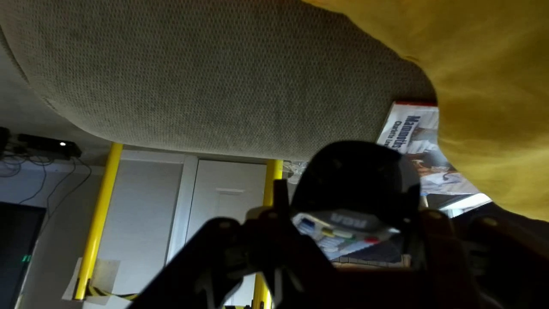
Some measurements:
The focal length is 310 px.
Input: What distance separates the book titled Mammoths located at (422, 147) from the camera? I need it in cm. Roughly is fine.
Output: 30 cm.
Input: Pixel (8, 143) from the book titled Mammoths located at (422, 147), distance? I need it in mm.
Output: 3063 mm.
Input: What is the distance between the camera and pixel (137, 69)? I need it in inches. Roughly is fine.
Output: 10 in.
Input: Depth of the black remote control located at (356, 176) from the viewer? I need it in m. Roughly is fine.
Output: 0.13 m.
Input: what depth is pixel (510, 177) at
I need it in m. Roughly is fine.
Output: 0.20 m.
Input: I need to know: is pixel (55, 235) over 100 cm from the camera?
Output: Yes.
